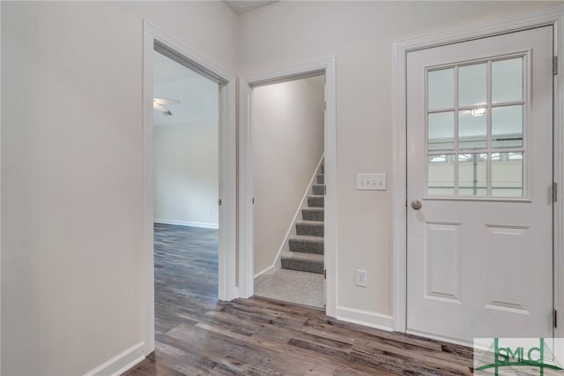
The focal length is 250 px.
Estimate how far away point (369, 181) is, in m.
2.031
